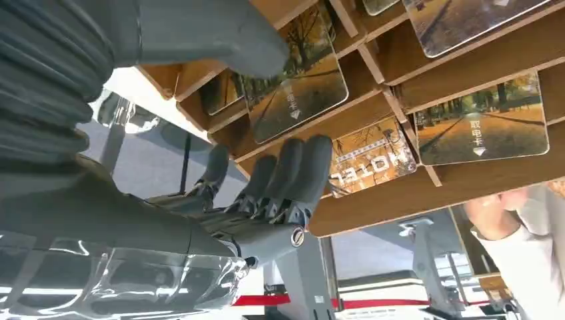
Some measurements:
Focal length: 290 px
How much distance separates the camera from the spot at column 447, row 113?
[A] 637 millimeters
[B] 303 millimeters
[C] 144 millimeters
Answer: [C] 144 millimeters
How much distance separates the camera from the spot at column 522, row 70?
[A] 114 millimeters
[B] 198 millimeters
Answer: [A] 114 millimeters
How much distance separates the camera from the spot at column 308, row 45?
[A] 235 millimeters
[B] 134 millimeters
Answer: [B] 134 millimeters
How much distance separates the camera from the spot at column 478, row 99?
[A] 230 millimeters
[B] 139 millimeters
Answer: [B] 139 millimeters
How much distance separates the camera from the spot at column 284, row 130?
[A] 142 millimeters
[B] 290 millimeters
[C] 69 millimeters
Answer: [A] 142 millimeters
How much distance separates the camera from the spot at column 448, row 141?
[A] 144 millimeters
[B] 282 millimeters
Answer: [A] 144 millimeters
What's the distance from my viewpoint to the spot at column 307, row 47?
[A] 74 millimeters
[B] 134 millimeters
Answer: [B] 134 millimeters
